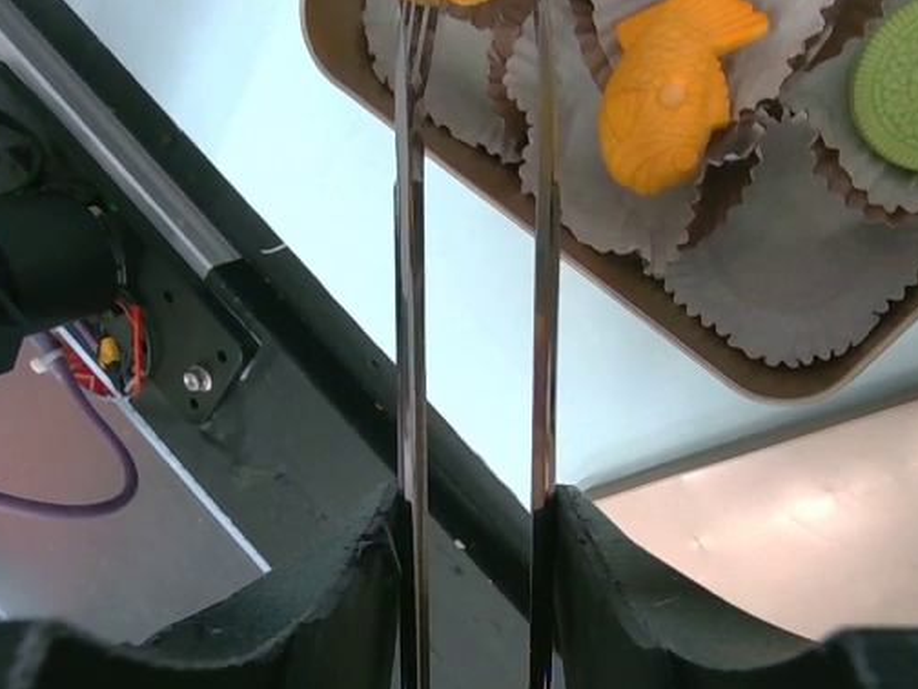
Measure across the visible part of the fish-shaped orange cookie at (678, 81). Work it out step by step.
Actual size ~ 3.2 cm
Edges: (622, 57), (729, 103)
Apparent size = sqrt((729 - 622)**2 + (103 - 57)**2) = 116 px
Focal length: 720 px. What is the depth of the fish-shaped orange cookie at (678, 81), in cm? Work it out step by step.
Distance from the camera = focal length * actual size / apparent size = 720 * 3.2 / 116 = 19.9 cm
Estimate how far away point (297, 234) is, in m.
0.31
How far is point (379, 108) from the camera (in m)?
0.21
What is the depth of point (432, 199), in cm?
27.0
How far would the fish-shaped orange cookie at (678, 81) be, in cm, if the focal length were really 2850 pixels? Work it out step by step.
Distance from the camera = focal length * actual size / apparent size = 2850 * 3.2 / 116 = 78.6 cm
